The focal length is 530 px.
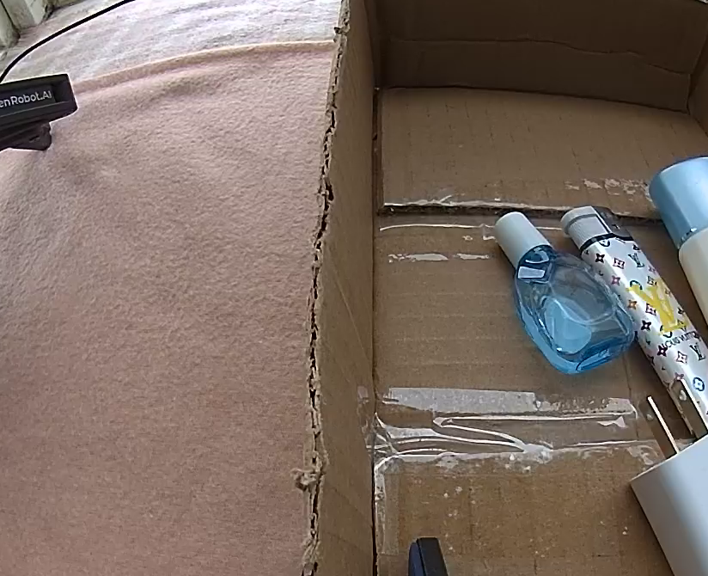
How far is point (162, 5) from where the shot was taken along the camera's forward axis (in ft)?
1.137

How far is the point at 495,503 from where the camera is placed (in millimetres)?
126

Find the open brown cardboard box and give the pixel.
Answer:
[340, 308]

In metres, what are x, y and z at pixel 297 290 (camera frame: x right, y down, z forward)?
(-0.019, 0.000, 0.176)

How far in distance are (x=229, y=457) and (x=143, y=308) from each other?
0.221ft

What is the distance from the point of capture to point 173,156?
22.6 cm

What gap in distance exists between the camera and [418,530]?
12.3 cm

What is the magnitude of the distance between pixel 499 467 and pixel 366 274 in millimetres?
67

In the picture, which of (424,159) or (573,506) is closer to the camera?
(573,506)

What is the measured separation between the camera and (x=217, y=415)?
153 millimetres

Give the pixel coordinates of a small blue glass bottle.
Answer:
[569,316]

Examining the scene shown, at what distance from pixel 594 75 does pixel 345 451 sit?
208 mm

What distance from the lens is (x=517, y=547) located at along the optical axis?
0.118 meters

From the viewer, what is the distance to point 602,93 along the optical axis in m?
0.219

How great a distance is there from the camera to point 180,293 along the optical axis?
0.593ft

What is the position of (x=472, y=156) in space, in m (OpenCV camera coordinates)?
(0.044, -0.052, 0.198)

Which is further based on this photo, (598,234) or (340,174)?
(598,234)

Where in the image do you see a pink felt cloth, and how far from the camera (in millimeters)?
(113, 342), 172 millimeters

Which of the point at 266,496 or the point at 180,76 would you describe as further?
the point at 180,76

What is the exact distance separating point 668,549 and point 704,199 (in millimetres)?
113

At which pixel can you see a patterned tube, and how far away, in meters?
(655, 316), 0.142 meters
